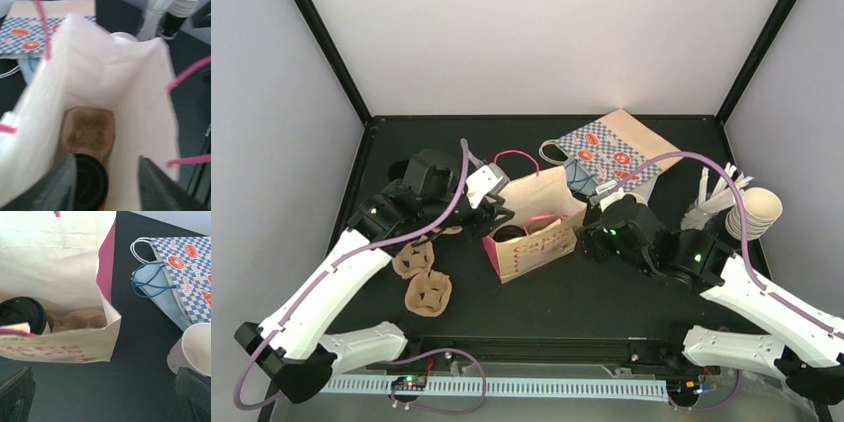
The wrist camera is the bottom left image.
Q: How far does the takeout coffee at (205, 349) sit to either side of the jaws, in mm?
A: right by 194 millimetres
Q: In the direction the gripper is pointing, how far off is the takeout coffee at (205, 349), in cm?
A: 19.6 centimetres
